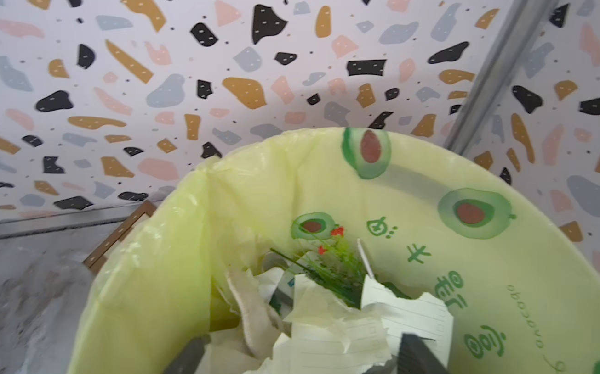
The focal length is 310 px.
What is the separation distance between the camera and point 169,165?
500 mm

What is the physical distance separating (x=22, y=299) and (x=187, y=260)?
44.4 cm

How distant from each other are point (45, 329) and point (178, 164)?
277 millimetres

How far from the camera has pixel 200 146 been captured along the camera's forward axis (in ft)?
1.55

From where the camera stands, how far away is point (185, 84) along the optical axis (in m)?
0.38

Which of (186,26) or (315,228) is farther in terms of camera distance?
(186,26)

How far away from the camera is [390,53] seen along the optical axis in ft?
1.24

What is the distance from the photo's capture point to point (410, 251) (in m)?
0.25

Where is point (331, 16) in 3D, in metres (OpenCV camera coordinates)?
(0.034, -0.174, 0.331)

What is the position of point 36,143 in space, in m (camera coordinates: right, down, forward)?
(-0.364, -0.056, 0.431)

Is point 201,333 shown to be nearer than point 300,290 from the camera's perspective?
Yes

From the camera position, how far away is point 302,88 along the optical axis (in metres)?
0.40

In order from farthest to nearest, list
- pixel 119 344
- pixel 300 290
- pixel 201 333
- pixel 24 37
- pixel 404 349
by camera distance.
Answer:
pixel 24 37
pixel 300 290
pixel 201 333
pixel 119 344
pixel 404 349

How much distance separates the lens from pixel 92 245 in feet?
1.66

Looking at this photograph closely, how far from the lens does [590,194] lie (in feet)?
1.07

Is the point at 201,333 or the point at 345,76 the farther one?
the point at 345,76

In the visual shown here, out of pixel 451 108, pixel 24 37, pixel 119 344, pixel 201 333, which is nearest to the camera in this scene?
pixel 119 344

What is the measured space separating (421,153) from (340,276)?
14.5 centimetres

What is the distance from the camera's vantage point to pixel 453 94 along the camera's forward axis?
1.461 ft

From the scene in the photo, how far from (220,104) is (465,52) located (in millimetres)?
327

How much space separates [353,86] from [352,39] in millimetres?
65

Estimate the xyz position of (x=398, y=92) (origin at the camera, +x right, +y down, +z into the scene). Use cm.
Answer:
(13.9, -12.4, 43.0)

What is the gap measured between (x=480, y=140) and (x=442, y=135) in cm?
5.8
